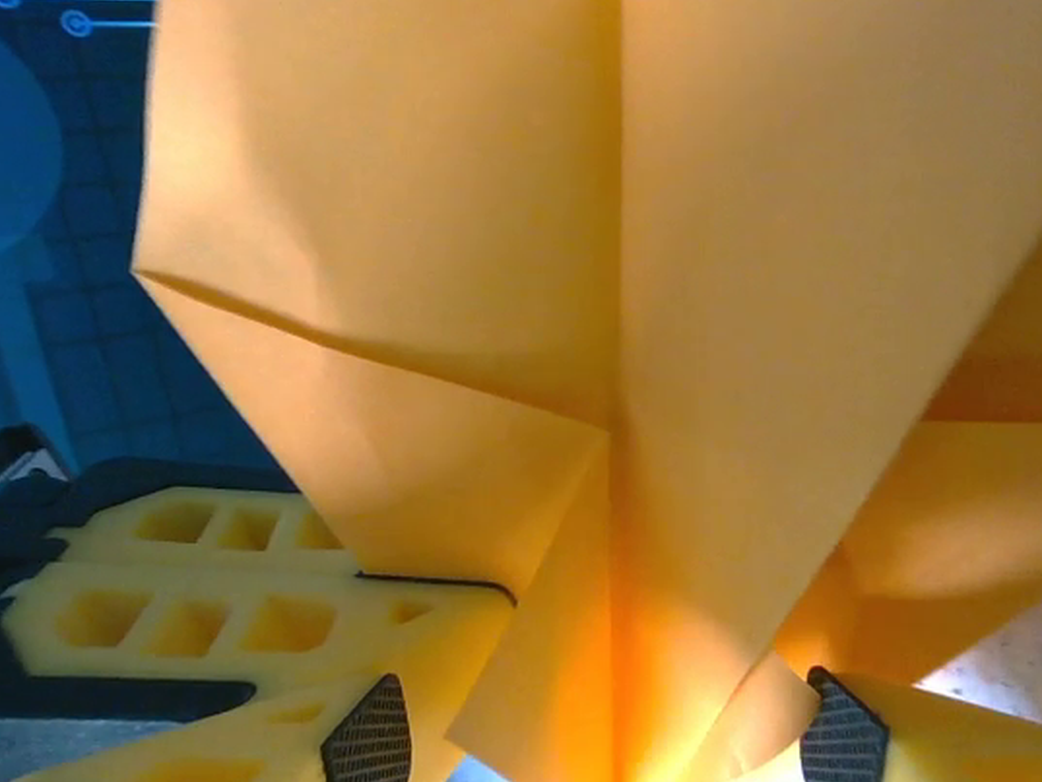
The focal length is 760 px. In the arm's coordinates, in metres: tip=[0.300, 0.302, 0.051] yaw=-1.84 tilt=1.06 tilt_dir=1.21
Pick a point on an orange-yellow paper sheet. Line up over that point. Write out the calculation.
Orange-yellow paper sheet: pixel (583, 264)
Going straight down, the gripper lands at: (649, 692)
Offset right in the image ≈ -0.010 m
Offset up in the image ≈ 0.052 m
Image right, in the arm's axes = (cos(yaw), sin(yaw)) = (cos(-1.84), sin(-1.84)) = (-0.266, -0.964)
Image up, in the arm's axes = (-sin(yaw), cos(yaw)) = (0.964, -0.266)
Move = offset right × image right + offset up × image up = -0.010 × (-0.266, -0.964) + 0.052 × (0.964, -0.266) = (0.053, -0.004) m
Target = tip + move = (0.300, 0.302) + (0.053, -0.004) = (0.353, 0.298) m
Distance to move = √(0.053² + (-0.004)²) = 0.053 m
Lined up before moving (within 0.02 m)? 0.053 ≥ 0.02, so no
